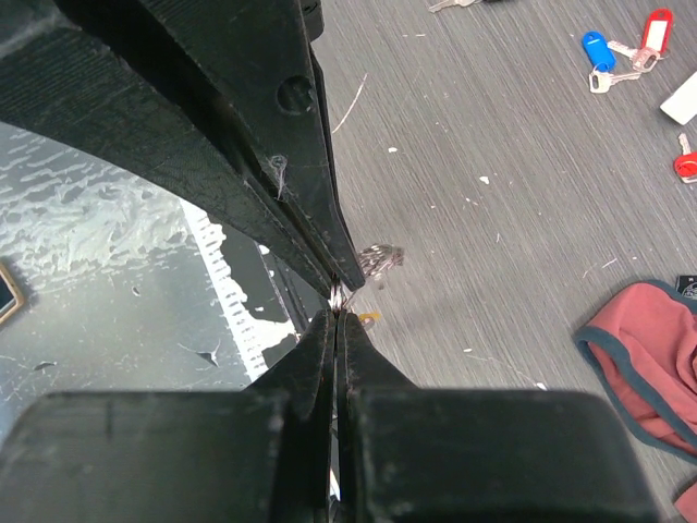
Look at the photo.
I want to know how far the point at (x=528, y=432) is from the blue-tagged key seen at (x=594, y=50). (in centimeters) 54.8
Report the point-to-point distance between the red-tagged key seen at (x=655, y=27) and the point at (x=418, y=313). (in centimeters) 38.5
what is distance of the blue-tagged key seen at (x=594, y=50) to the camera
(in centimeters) 45.2
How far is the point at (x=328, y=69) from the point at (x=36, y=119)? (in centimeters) 48.3
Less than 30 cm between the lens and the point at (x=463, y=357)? nope
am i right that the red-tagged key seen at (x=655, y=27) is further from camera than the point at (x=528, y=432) yep
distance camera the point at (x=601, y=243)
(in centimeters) 44.0
